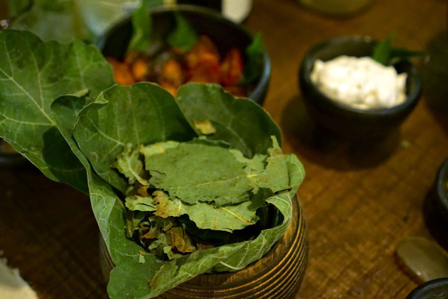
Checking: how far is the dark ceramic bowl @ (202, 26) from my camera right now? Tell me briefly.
I'd estimate 0.462 m.
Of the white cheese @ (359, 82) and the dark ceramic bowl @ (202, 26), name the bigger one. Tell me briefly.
The dark ceramic bowl is the larger one.
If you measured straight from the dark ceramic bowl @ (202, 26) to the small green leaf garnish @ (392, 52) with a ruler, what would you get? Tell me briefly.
approx 0.154 m
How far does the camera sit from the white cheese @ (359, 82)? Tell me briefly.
That's 0.404 m.
